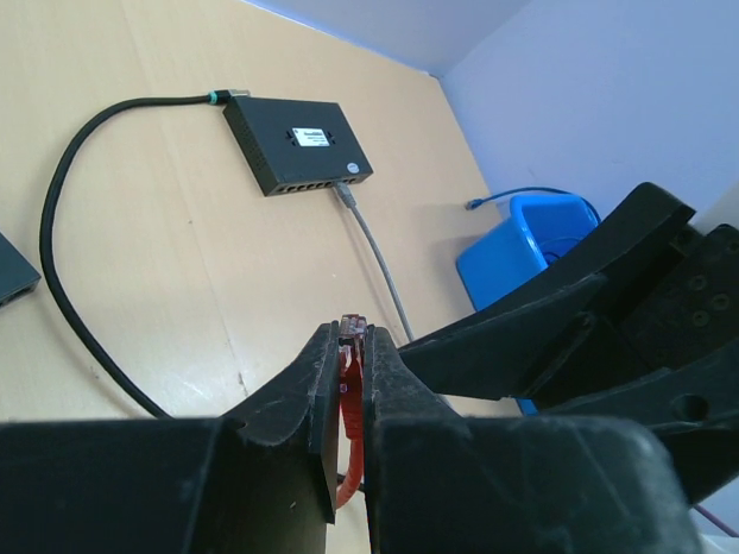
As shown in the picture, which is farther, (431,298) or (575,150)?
(575,150)

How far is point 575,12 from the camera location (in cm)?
74.4

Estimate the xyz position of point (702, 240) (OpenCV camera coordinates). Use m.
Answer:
(0.114, -0.012, 0.156)

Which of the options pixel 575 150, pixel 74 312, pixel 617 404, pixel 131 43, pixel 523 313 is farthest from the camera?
pixel 575 150

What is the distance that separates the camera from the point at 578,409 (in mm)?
134

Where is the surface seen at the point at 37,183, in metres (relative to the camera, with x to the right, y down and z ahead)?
(-0.230, -0.065, 0.321)

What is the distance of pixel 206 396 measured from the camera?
342 mm

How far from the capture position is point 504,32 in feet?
2.691

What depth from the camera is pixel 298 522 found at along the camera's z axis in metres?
0.065

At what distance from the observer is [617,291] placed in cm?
17.4

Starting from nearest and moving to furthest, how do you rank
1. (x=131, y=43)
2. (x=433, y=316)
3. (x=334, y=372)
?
(x=334, y=372) → (x=131, y=43) → (x=433, y=316)

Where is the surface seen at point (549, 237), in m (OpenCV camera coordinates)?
(0.294, -0.065, 0.757)

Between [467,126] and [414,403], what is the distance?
877 mm

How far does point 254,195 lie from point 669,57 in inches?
25.18

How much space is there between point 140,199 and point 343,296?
20.9 cm

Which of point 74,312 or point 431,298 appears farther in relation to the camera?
point 431,298

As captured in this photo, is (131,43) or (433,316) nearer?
(131,43)

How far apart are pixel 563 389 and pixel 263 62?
51.0cm

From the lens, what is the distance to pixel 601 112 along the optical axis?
0.738 metres

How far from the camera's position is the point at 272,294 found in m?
0.421

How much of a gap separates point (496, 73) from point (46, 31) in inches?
27.36

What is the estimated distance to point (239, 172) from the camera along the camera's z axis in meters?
0.453

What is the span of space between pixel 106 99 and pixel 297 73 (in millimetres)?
263
